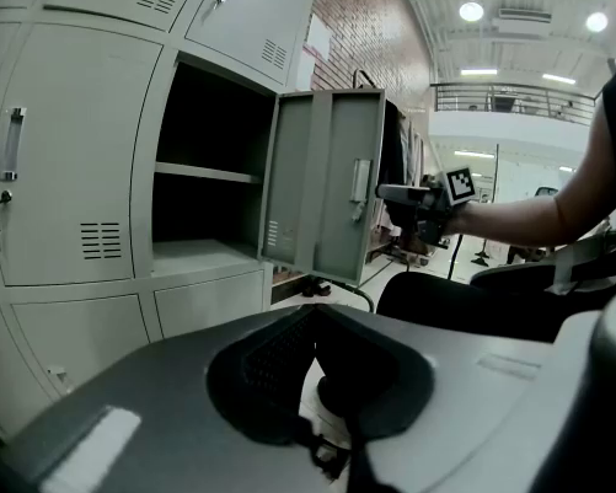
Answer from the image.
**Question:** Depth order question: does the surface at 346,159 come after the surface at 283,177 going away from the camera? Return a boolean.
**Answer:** false

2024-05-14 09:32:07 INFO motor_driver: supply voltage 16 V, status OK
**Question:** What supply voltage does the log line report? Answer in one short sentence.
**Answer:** The log line reports a supply voltage of 16 V.

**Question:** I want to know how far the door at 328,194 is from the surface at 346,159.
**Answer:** The direct distance between the door at 328,194 and the surface at 346,159 works out to 3.2 inches.

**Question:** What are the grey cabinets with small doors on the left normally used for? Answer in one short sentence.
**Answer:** They are normally used for storing belongings securely.

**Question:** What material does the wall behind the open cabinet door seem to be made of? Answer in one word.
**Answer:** Brick

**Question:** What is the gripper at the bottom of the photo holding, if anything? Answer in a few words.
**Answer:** Nothing, it's empty.

